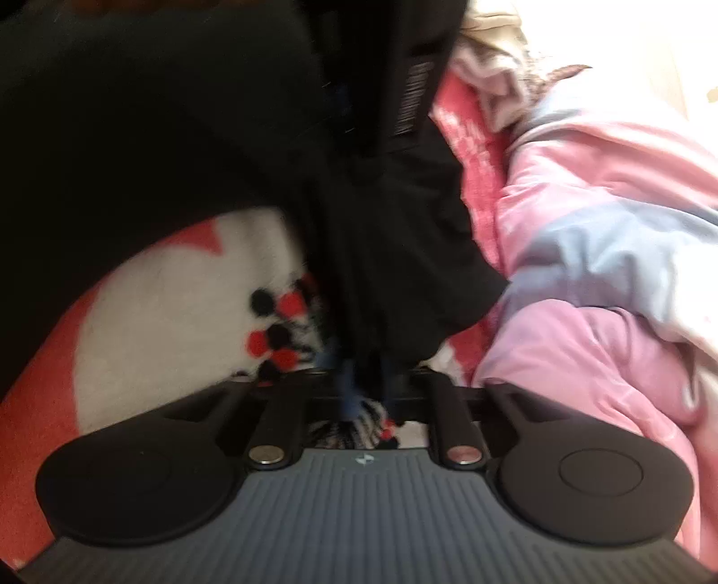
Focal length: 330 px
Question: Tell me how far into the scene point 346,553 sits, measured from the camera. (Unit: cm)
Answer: Approx. 3.8 cm

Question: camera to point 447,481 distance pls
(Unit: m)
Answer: Approx. 0.053 m

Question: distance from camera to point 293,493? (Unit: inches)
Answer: Approx. 2.0 in

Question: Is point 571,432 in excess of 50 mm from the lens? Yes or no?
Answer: Yes

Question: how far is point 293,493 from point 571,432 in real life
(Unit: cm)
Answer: Approx. 6.1 cm

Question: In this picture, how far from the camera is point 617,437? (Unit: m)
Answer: Approx. 0.056 m

